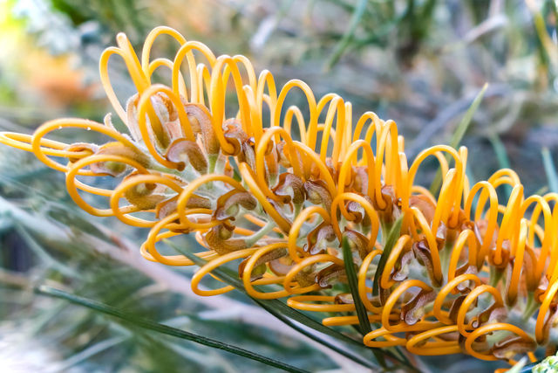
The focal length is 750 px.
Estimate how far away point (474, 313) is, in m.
0.197
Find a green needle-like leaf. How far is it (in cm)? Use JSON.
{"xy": [357, 297], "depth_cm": 17.4}
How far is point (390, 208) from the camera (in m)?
0.189
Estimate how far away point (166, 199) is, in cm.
17.9
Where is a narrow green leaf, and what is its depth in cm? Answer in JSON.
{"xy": [292, 315], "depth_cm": 17.5}
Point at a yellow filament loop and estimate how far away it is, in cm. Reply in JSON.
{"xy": [71, 124], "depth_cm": 16.9}
